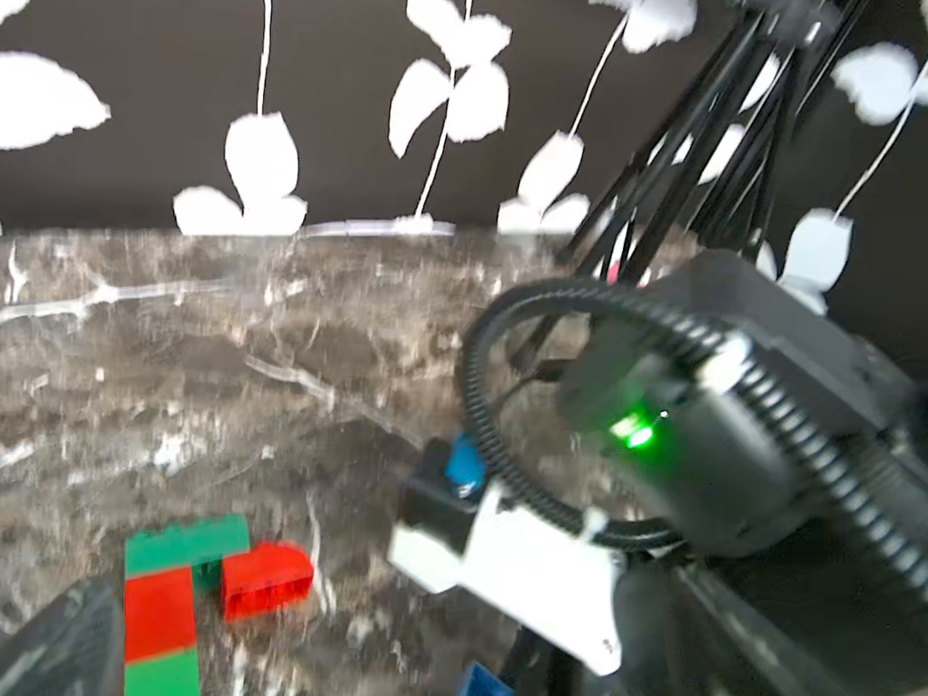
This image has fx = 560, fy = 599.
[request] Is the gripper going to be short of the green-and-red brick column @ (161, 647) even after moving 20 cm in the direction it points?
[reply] No.
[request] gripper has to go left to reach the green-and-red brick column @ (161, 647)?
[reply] Yes.
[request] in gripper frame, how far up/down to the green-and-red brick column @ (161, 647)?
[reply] 17.6 cm down.
